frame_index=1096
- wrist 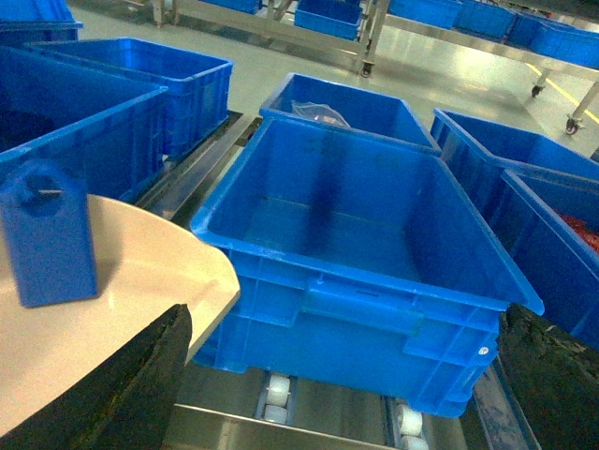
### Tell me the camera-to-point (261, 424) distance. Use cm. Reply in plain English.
I'd say 34.5 cm.

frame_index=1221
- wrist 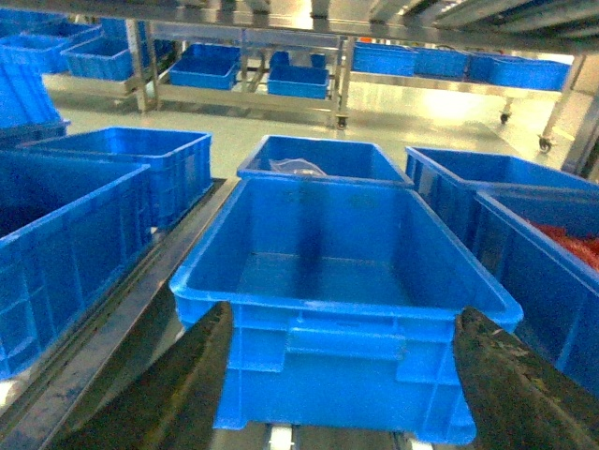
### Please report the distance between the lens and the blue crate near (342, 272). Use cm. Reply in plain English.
Close to 71.7 cm.

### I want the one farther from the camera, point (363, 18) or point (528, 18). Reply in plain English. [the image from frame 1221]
Point (363, 18), by depth.

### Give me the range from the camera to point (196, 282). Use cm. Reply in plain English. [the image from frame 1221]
I'd estimate 37.2 cm.

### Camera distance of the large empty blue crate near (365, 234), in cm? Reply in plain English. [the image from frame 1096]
70.3 cm, roughly.

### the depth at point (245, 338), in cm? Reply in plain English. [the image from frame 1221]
I'd estimate 33.3 cm.

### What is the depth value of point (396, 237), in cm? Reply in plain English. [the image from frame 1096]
Roughly 71.2 cm from the viewpoint.

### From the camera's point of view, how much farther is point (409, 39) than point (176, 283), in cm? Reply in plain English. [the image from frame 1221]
The gap is 57.9 cm.

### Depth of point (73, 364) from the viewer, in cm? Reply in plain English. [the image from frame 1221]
Estimated at 44.0 cm.

